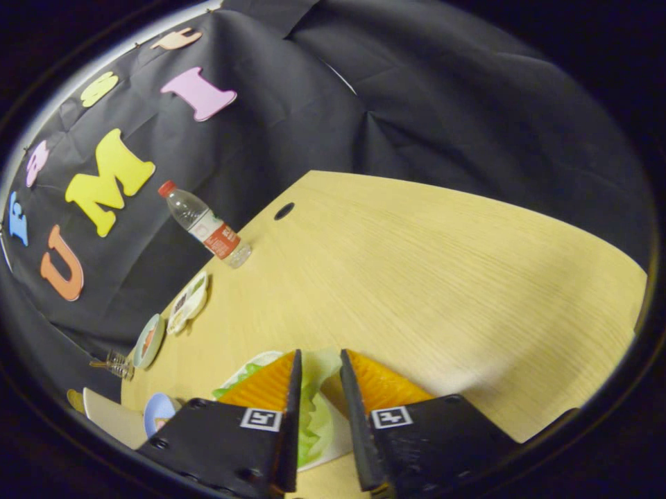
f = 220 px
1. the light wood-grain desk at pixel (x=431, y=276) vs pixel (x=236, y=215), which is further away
pixel (x=236, y=215)
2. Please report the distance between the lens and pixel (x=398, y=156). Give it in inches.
about 31.2 inches
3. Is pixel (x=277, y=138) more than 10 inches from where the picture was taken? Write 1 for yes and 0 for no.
1
